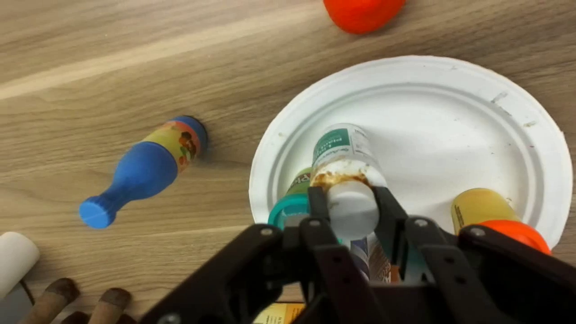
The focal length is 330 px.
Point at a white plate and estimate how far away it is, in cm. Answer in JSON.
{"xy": [432, 130], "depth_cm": 22.6}
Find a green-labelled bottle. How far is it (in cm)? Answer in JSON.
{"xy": [334, 143], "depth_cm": 19.7}
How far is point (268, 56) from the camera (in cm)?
22.4
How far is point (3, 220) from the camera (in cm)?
35.2
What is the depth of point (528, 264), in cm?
10.2
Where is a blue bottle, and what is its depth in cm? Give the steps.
Pixel: (146, 168)
Edges: (127, 151), (158, 193)
Size in the image = sqrt((158 - 127)^2 + (193 - 151)^2) = 52 px
Actual size: about 3.2 cm
Distance = focal length * actual size / size in the image = 330 * 3.2 / 52 = 20.3 cm
